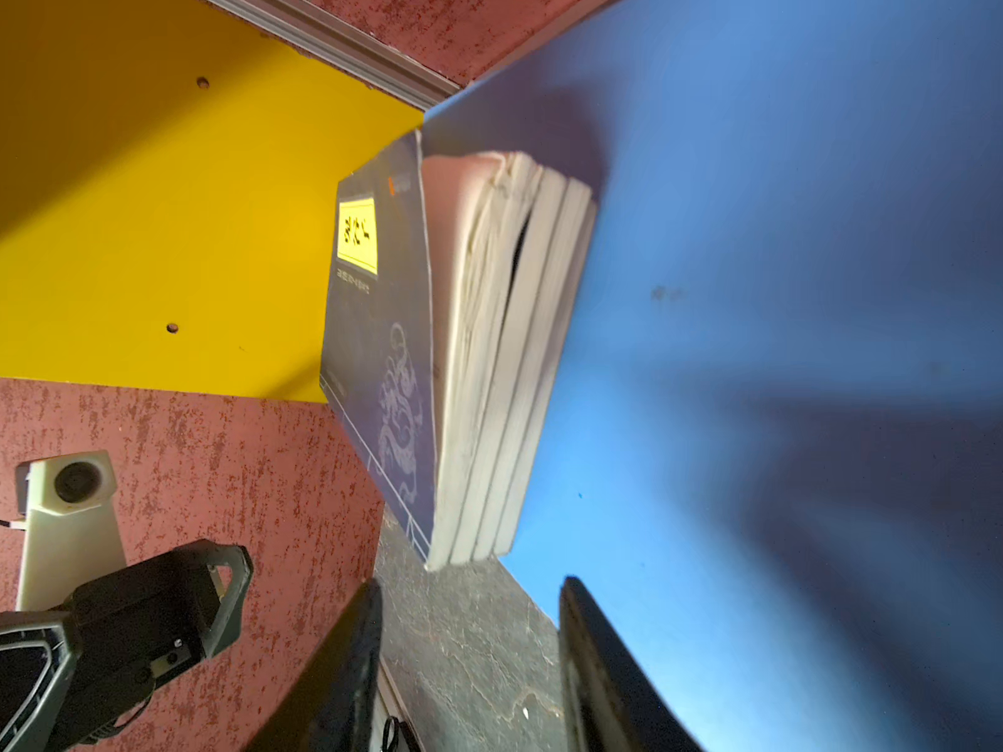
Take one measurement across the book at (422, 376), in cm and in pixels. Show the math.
Physical span: about 12.2 cm
Edge pixels: (390, 506), (479, 153)
Span in pixels = sqrt((479 - 390)^2 + (506 - 153)^2) = 364 px
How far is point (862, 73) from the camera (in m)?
0.086
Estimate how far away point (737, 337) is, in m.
0.103
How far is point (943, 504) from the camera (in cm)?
7.2
